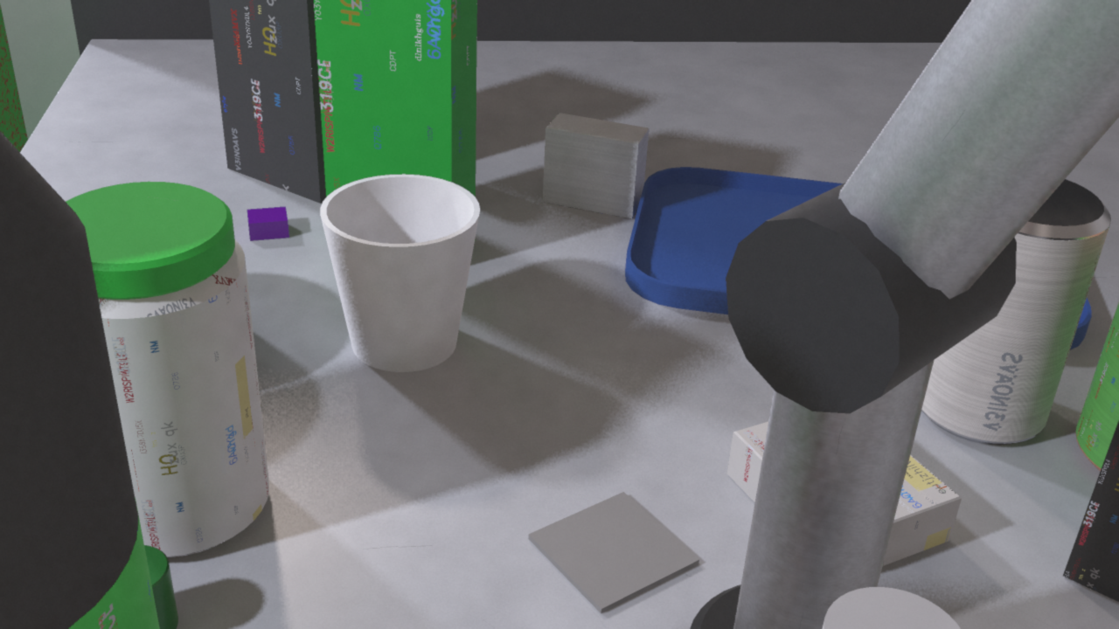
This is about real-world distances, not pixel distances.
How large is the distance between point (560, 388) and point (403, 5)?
220 mm

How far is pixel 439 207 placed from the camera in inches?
25.29

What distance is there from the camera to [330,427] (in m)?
0.59

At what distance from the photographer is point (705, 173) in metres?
0.82

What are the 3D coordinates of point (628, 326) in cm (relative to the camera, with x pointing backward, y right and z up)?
(-67.5, 3.8, -0.7)

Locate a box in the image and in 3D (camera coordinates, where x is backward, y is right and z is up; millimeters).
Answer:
(594, 165), at (-774, 23, 95)

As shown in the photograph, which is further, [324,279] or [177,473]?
[324,279]

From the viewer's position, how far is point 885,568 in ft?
1.71

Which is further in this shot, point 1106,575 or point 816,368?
point 1106,575

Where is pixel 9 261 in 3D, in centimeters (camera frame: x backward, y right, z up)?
(-23.2, -10.6, 1.0)

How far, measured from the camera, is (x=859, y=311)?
319 mm

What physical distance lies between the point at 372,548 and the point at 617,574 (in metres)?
0.10

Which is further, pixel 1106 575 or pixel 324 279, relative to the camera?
pixel 324 279

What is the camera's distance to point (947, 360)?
586mm

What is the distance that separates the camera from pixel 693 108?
0.95 metres

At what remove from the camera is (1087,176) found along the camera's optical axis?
2.872 ft

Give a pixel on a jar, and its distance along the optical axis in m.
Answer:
[179, 359], 0.453 m

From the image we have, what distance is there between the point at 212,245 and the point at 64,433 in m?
0.20

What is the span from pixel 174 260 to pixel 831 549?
25.0 centimetres
